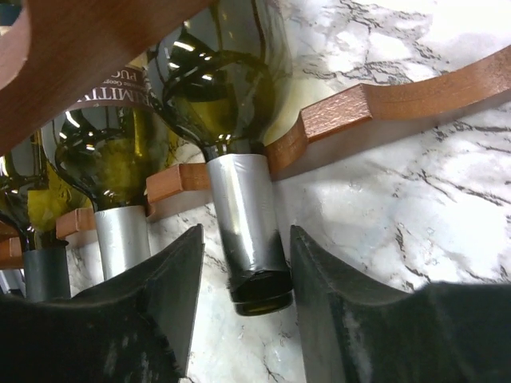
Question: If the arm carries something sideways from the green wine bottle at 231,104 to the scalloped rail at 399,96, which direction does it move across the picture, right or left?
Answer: right

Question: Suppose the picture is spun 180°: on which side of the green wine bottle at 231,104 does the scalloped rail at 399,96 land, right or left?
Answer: left

